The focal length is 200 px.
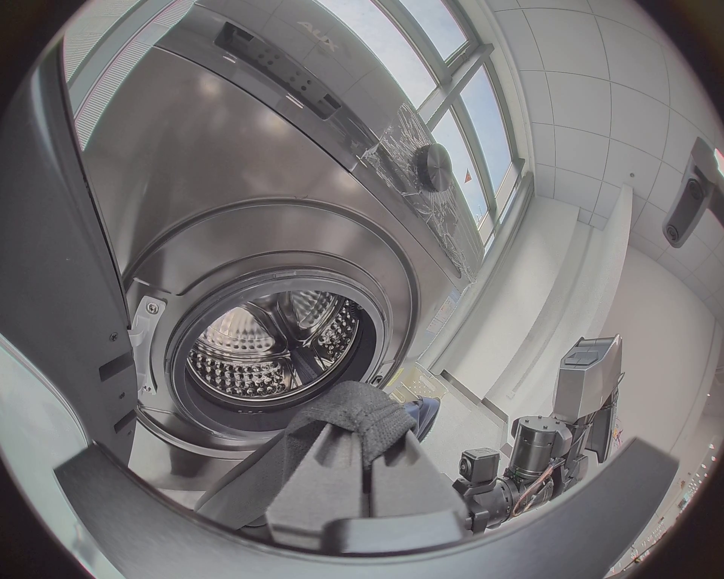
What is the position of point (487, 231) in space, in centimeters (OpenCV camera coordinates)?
(137.5, -61.9, 186.0)

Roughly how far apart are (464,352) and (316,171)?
2.378m

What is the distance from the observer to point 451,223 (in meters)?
0.275

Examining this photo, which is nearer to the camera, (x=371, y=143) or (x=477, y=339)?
(x=371, y=143)

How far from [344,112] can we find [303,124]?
3.8 cm

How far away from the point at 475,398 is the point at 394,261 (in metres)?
2.394

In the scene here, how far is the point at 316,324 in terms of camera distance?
0.627 meters

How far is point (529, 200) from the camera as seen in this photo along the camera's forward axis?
1.873 meters

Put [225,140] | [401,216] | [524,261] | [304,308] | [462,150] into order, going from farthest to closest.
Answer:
1. [524,261]
2. [462,150]
3. [304,308]
4. [401,216]
5. [225,140]

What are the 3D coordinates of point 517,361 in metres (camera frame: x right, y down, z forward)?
(1.805, 0.847, 1.812)

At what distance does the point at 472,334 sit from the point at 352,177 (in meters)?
2.320

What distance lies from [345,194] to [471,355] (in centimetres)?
234.5

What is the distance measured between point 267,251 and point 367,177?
0.389 ft

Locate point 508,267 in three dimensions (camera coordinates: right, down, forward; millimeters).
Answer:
(1694, -241, 1916)

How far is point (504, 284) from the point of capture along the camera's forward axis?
1908mm

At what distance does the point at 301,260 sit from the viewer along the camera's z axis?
18.9 cm

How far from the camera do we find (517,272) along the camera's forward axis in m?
1.852

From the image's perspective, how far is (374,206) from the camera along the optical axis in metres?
0.198

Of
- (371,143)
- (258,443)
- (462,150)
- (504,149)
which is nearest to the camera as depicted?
(371,143)

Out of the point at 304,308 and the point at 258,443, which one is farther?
the point at 304,308

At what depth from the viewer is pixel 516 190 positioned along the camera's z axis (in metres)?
1.795

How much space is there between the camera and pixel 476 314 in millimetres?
2033
